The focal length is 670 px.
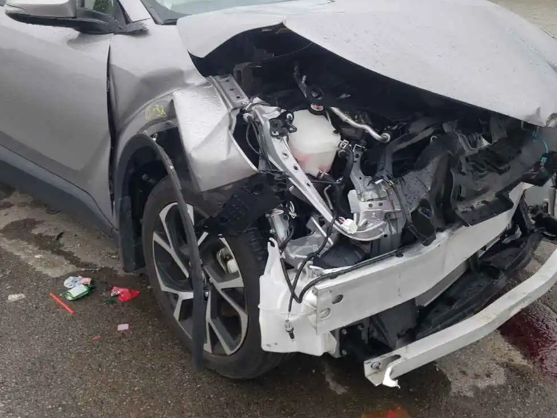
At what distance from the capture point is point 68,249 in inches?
154

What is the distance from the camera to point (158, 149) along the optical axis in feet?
8.19

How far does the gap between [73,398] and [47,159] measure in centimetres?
122

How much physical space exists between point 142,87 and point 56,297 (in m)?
1.34

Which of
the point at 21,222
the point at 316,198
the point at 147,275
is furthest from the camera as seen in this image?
the point at 21,222

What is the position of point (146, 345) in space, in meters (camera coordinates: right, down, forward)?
(-0.59, 0.61, 3.03)

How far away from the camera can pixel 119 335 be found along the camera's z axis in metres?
3.10

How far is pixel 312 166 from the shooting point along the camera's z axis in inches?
92.6

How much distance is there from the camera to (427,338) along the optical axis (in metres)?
2.37

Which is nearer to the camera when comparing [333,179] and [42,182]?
[333,179]

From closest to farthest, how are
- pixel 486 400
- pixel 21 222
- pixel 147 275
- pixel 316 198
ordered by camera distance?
pixel 316 198 < pixel 486 400 < pixel 147 275 < pixel 21 222

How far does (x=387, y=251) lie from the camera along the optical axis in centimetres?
229

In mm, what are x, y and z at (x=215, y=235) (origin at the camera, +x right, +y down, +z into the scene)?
(-229, 95, 2453)

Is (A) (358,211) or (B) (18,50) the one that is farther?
(B) (18,50)

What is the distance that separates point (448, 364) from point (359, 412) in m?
0.49

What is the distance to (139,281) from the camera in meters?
3.56

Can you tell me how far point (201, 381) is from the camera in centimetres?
279

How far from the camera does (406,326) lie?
2.44 metres

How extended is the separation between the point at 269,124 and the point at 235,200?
0.29 meters

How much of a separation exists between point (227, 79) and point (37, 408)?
1.47 metres

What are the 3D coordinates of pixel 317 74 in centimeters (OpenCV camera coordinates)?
(15, -51, 255)

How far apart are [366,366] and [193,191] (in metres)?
0.84
